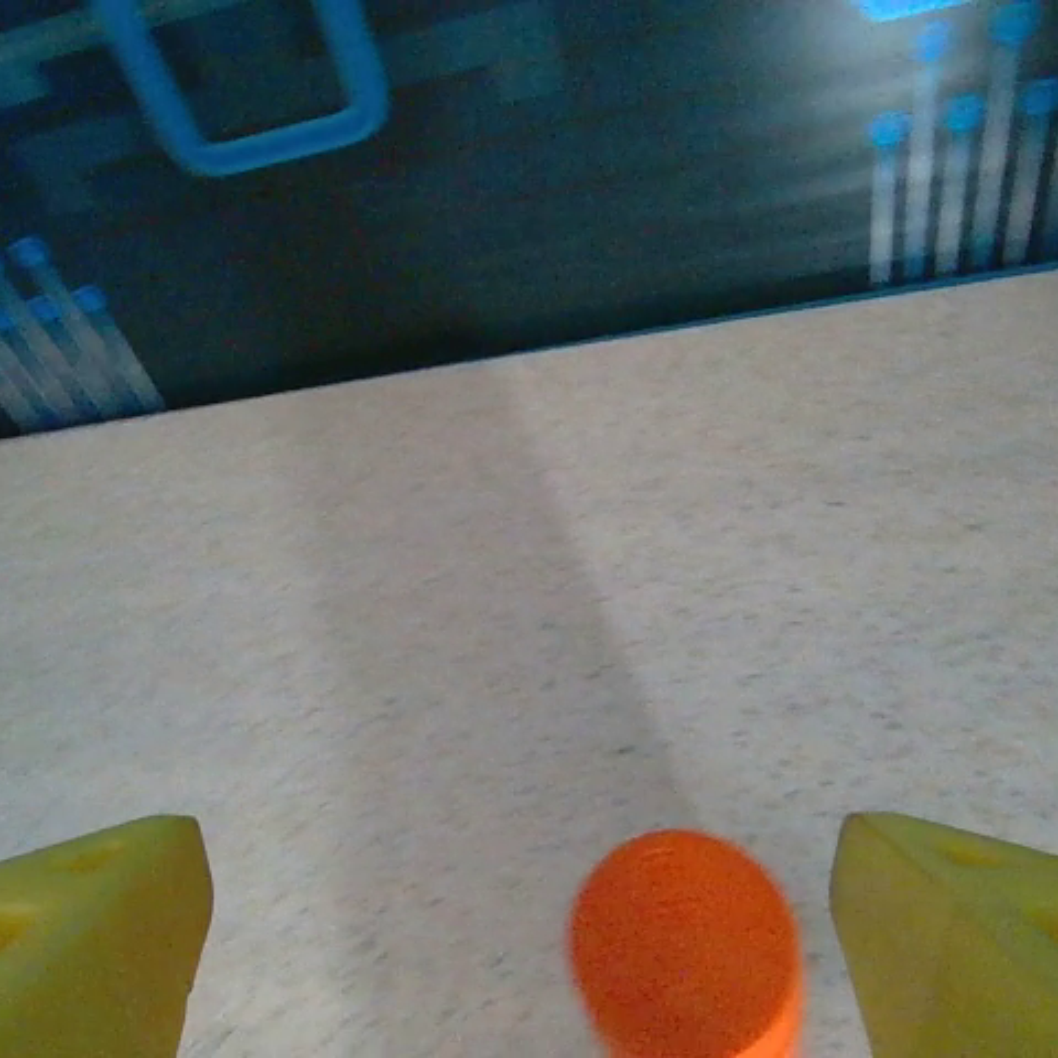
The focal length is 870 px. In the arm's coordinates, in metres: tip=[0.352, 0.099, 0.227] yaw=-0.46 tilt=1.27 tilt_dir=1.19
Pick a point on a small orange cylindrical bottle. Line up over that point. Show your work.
Small orange cylindrical bottle: pixel (686, 944)
Spot straight below the gripper: below the image
Gap right in the image ≈ 0.010 m
Gap up in the image ≈ 0.029 m
Image right, in the arm's axes = (cos(yaw), sin(yaw)) = (cos(-0.46), sin(-0.46)) = (0.896, -0.444)
Image up, in the arm's axes = (-sin(yaw), cos(yaw)) = (0.444, 0.896)
Move = gap right * image right + gap up * image up = 0.010 * (0.896, -0.444) + 0.029 * (0.444, 0.896) = (0.022, 0.022) m
Goal = tip + move = (0.352, 0.099) + (0.022, 0.022) = (0.374, 0.121) m
Distance to move = sqrt(0.022^2 + 0.022^2) = 0.031 m
Lined up before the move (within 0.02 m)? 0.031 >= 0.02, so no
